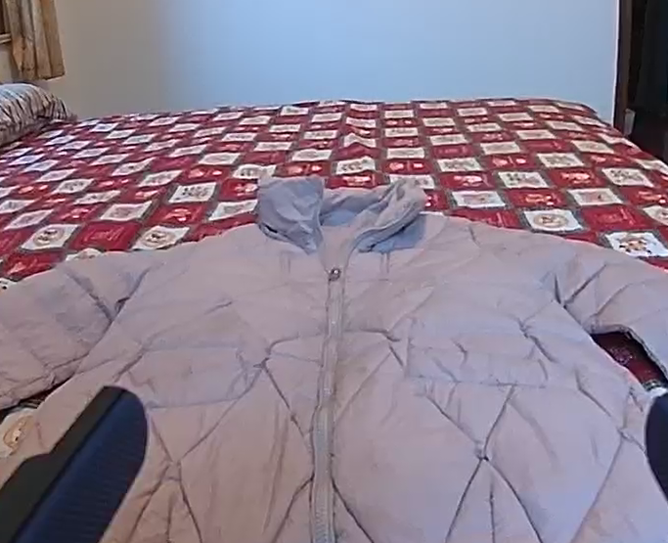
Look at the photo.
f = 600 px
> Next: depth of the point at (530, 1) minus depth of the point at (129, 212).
129.2 cm
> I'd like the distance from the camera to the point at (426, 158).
112.0 cm
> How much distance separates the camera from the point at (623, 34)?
228.7 cm
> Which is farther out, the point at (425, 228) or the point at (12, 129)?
the point at (12, 129)
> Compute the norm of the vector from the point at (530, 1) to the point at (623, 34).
46.9 cm
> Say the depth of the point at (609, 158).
105.3 cm
